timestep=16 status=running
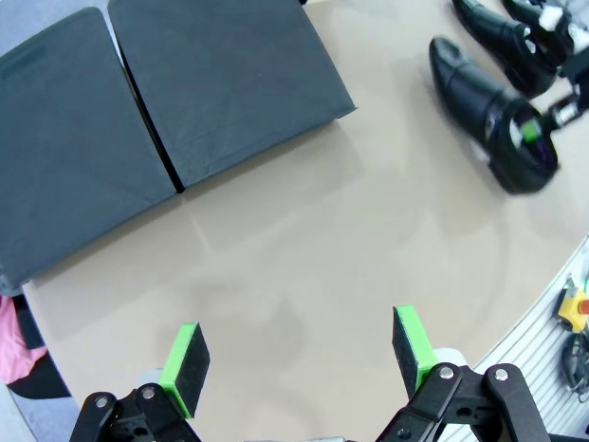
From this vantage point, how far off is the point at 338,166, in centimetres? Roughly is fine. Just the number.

43

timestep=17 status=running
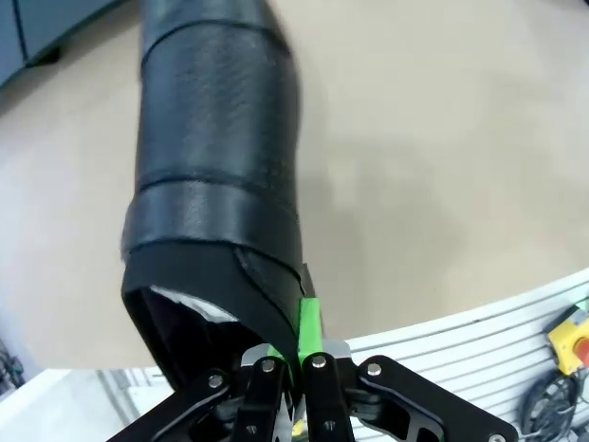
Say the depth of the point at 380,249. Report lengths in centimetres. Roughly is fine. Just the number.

31

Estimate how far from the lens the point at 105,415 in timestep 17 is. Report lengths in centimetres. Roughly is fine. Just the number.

138

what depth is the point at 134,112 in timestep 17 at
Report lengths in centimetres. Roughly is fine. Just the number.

32

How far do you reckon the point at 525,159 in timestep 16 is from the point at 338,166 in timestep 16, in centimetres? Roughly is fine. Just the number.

26

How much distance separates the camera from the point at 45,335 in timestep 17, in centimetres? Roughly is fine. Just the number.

39

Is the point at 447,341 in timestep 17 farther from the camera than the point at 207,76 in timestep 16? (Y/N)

Y

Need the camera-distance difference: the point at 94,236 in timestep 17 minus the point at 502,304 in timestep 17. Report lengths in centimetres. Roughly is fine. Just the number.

-8

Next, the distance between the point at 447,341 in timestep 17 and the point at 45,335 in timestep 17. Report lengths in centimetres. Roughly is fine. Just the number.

59

